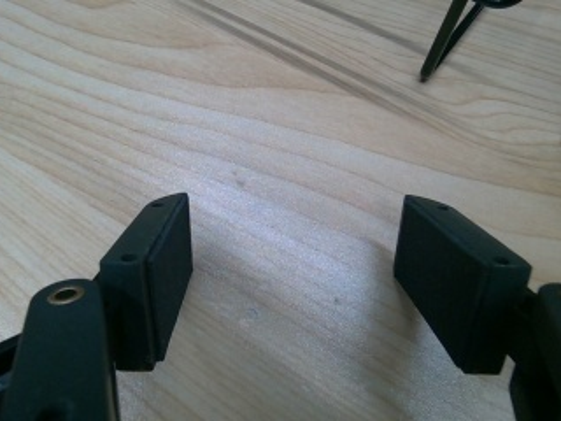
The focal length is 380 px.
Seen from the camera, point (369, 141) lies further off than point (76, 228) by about 2.0 cm.
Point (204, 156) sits 12.5 cm from the camera.
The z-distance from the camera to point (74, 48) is 14.9 cm.
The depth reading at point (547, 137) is 13.5 cm.
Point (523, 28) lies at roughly 16.4 cm from the camera.
